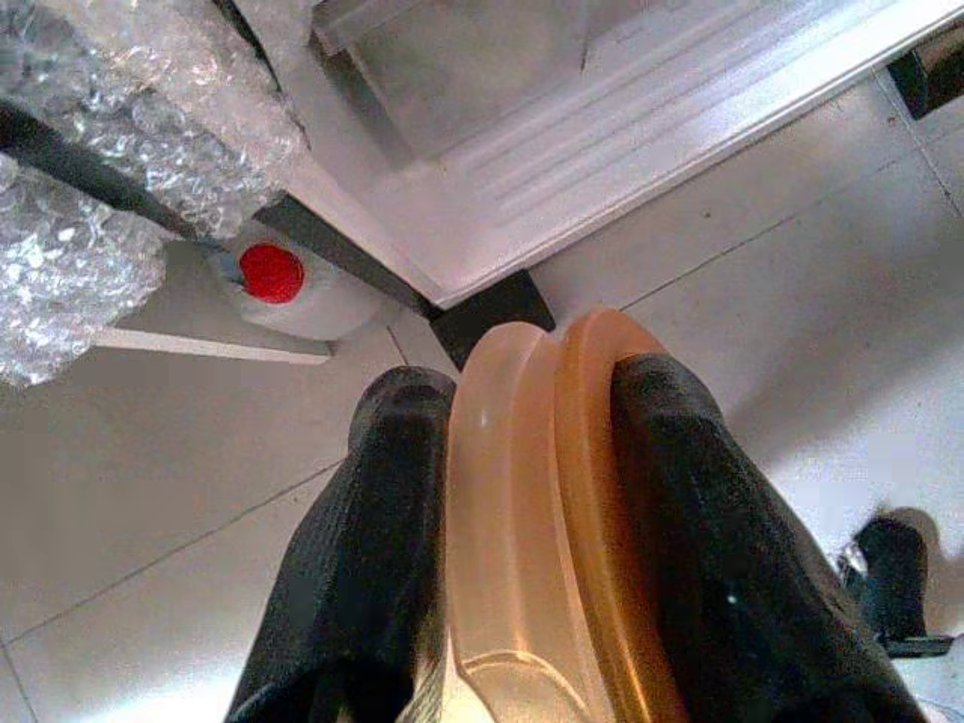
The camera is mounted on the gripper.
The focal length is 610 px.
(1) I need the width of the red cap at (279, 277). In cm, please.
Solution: 4.7 cm
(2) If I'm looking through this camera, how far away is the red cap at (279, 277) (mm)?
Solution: 430 mm
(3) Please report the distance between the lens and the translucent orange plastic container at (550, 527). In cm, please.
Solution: 7.1 cm
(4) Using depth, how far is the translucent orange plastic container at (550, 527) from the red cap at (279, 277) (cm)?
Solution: 39.9 cm
